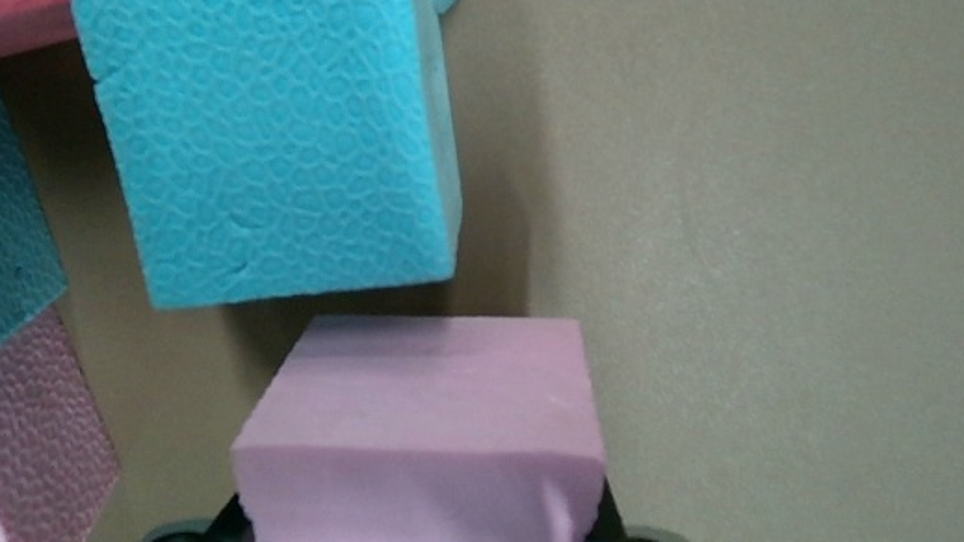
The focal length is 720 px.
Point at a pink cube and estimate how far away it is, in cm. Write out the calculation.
Pixel: (420, 455)
Edges: (242, 495), (599, 495)
Apparent size = 599 - 242 = 357 px
Physical size ≈ 6.0 cm
Distance = focal length · physical size / apparent size = 720 · 6.0 / 357 = 12.1 cm
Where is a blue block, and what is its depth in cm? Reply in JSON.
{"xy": [275, 106], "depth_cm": 12.6}
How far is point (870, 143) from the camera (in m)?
0.185
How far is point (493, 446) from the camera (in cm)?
11.8
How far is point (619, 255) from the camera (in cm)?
19.4
